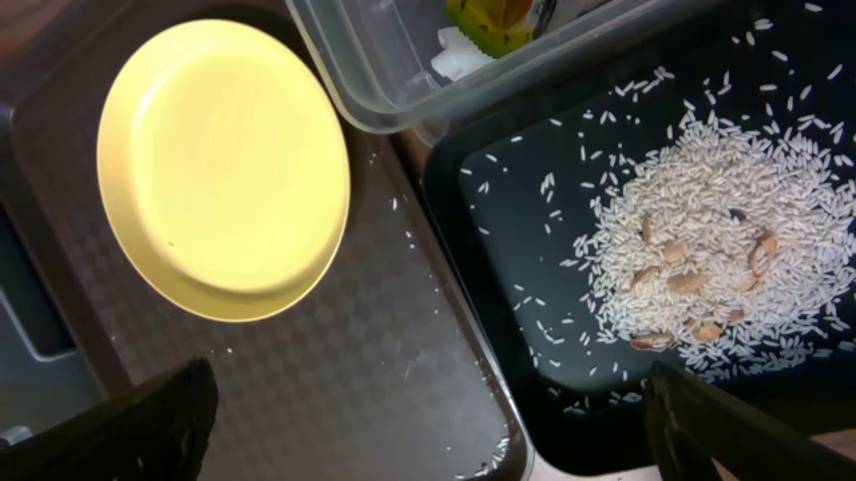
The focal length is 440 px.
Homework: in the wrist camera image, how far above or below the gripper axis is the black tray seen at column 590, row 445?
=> 5.5 inches down.
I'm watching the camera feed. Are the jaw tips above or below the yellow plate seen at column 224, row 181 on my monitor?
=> Below.
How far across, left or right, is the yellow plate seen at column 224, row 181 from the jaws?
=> 5.3 inches to the left.
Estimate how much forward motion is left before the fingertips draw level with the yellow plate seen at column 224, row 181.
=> About 8.1 inches.
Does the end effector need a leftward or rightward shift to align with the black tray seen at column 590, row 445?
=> Right.
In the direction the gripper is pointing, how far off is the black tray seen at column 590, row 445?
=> About 4.1 inches.
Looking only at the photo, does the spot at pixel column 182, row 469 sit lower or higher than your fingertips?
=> Lower.
